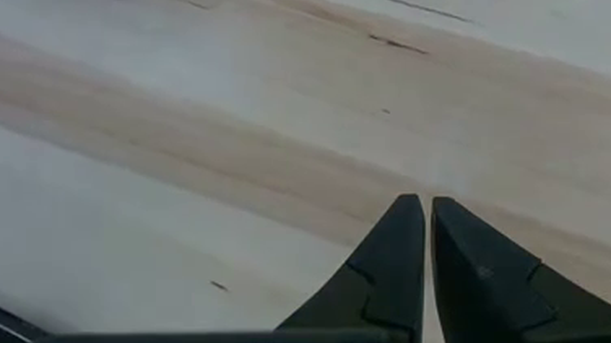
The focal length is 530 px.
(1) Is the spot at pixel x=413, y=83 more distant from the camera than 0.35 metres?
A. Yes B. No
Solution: B. No
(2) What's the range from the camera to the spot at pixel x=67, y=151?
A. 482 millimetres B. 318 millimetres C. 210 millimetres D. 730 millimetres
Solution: C. 210 millimetres
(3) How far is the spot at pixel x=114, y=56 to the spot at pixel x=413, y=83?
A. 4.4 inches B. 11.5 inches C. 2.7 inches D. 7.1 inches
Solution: A. 4.4 inches
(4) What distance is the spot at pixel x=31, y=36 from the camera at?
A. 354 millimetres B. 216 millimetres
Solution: B. 216 millimetres
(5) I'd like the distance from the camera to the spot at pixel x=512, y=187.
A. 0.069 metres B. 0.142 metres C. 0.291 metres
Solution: B. 0.142 metres
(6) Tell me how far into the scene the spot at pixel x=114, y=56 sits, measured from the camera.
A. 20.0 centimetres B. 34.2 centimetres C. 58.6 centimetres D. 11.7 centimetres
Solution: A. 20.0 centimetres
